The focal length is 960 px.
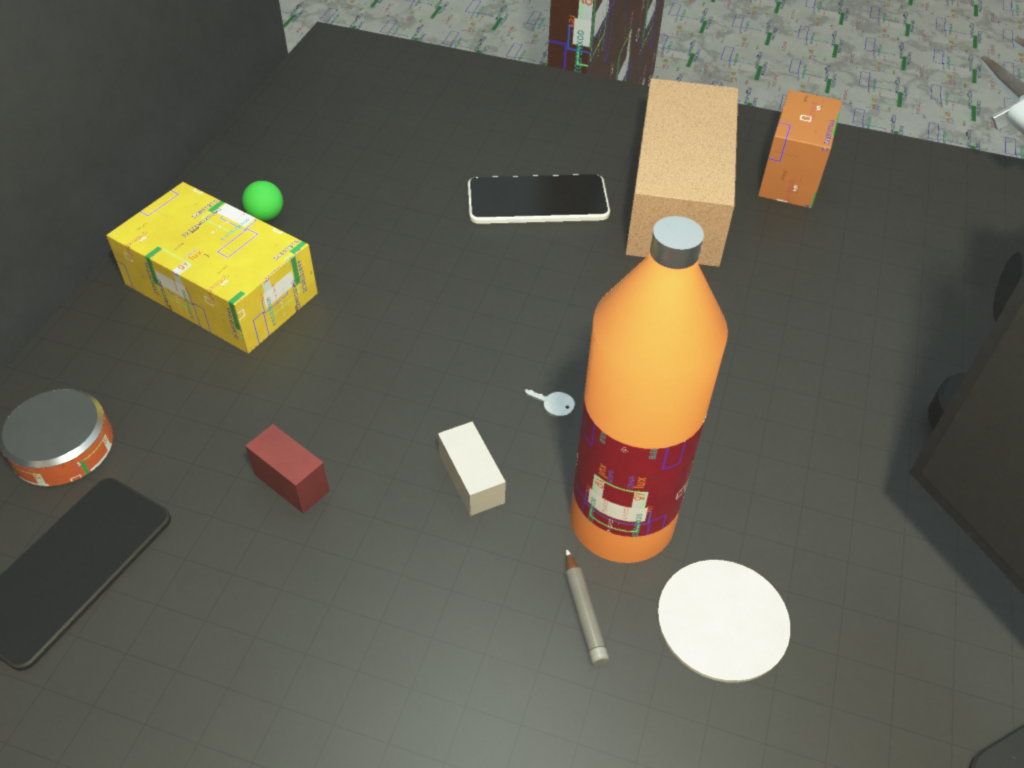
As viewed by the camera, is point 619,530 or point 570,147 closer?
point 619,530

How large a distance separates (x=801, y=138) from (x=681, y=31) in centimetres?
191.0

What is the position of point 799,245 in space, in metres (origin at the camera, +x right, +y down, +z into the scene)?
(0.310, -0.149, 1.037)

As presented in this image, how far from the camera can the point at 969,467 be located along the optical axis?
26.53 inches

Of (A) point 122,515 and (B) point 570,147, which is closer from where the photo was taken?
(A) point 122,515

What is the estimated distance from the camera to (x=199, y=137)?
48.25 inches

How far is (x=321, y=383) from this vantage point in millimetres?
897

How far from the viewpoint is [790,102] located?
42.11 inches

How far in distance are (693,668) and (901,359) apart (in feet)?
1.31

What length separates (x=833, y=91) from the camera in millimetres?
2585

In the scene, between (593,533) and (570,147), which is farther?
(570,147)

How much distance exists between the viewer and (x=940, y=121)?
250.4 centimetres

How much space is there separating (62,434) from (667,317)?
1.735 ft

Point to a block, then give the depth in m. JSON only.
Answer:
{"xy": [288, 468], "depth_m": 0.783}

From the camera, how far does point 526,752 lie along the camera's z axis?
680 millimetres

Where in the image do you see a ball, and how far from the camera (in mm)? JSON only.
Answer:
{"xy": [262, 200], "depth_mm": 1014}

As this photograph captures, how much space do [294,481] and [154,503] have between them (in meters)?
0.12

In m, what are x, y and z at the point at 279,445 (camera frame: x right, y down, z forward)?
(-0.193, 0.051, 0.798)

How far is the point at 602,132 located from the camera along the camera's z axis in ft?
3.82
